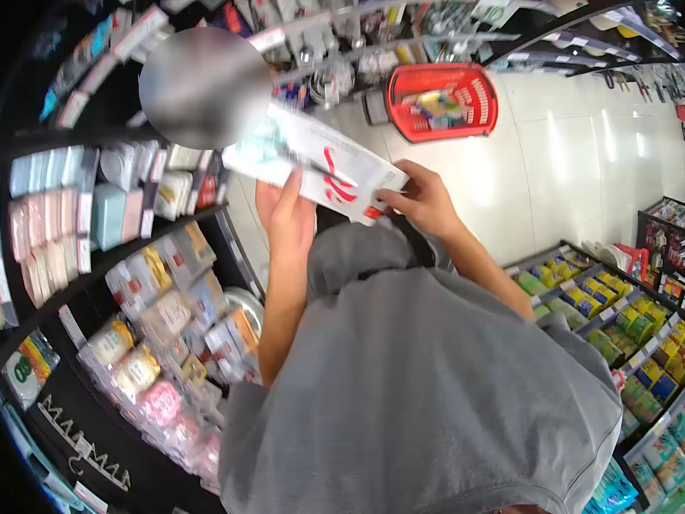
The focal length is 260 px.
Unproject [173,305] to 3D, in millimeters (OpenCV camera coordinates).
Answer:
(-626, 174, 805)

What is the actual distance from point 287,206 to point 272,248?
65 mm

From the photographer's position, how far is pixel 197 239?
108.2cm

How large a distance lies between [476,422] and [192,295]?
108.2 centimetres

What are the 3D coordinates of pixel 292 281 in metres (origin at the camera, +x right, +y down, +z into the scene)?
(-0.064, 0.032, 0.334)

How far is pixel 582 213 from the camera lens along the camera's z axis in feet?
4.619

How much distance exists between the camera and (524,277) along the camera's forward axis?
123.8 centimetres

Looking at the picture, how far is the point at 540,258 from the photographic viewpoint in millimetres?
1297

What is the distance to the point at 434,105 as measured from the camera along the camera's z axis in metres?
1.019

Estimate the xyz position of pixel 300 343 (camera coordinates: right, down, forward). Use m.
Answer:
(-0.047, 0.093, 0.275)

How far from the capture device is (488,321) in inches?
8.12

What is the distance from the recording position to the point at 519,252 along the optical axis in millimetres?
1391

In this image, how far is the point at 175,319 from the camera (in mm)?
803

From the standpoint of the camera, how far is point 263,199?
0.312 metres

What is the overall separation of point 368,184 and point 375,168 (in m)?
0.024
